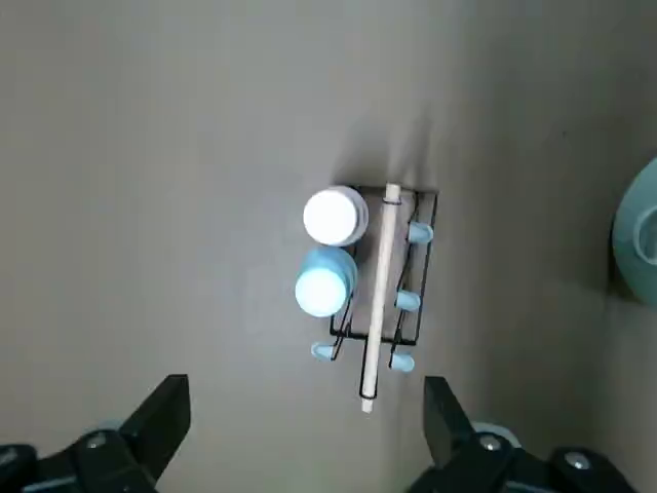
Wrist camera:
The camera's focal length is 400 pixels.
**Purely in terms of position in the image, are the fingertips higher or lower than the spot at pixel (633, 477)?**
Higher.

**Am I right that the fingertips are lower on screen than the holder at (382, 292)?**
Yes.

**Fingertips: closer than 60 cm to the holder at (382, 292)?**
Yes.

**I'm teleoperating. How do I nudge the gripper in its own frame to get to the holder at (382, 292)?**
Right 5.8 cm / down 2.4 cm / forward 25.8 cm.

